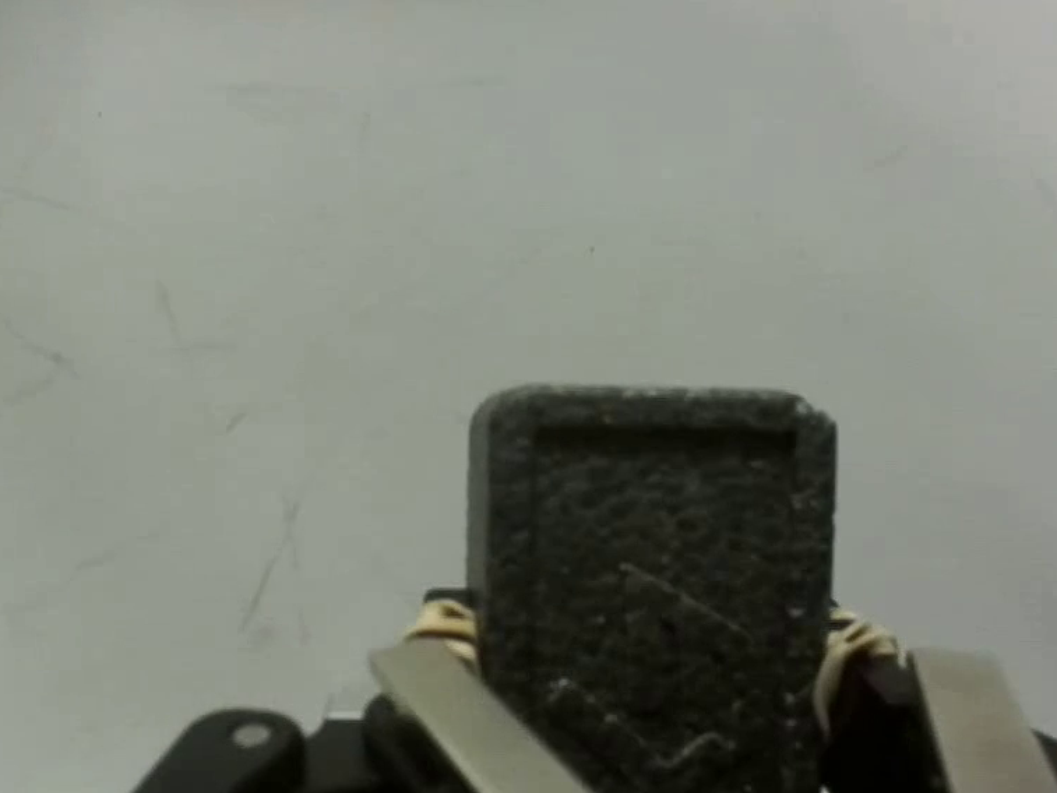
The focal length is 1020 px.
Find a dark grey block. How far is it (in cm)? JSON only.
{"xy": [652, 493], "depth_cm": 14.1}
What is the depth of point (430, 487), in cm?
24.7
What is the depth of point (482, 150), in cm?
24.5
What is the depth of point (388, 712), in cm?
12.3
